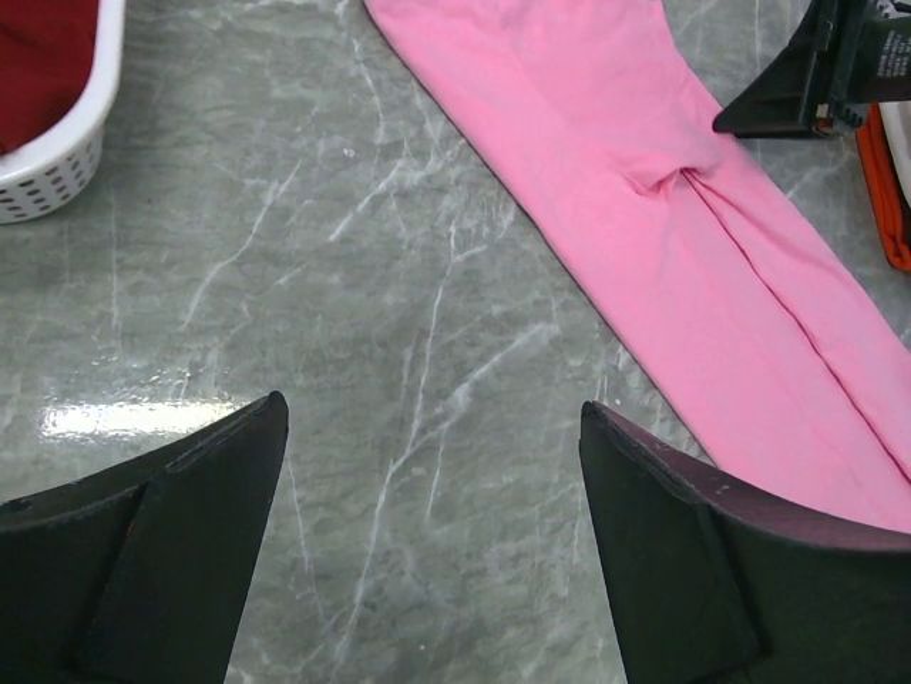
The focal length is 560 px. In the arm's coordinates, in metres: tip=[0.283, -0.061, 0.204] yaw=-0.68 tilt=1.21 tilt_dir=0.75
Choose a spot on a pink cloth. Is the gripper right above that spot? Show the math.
Pink cloth: at (577, 99)
Going straight down, the gripper lands at: (326, 468)
Gap right in the image ≈ 0.174 m
Gap up in the image ≈ 0.300 m
Image right, in the arm's axes = (cos(yaw), sin(yaw)) = (cos(-0.68), sin(-0.68)) = (0.778, -0.629)
Image up, in the arm's axes = (-sin(yaw), cos(yaw)) = (0.629, 0.778)
Move = gap right * image right + gap up * image up = 0.174 * (0.778, -0.629) + 0.300 * (0.629, 0.778) = (0.324, 0.124) m
New position = tip + move = (0.283, -0.061) + (0.324, 0.124) = (0.607, 0.063) m
Length of the move = sqrt(0.324^2 + 0.124^2) = 0.347 m
Lined up (within 0.02 m)? 0.347 >= 0.02, so no
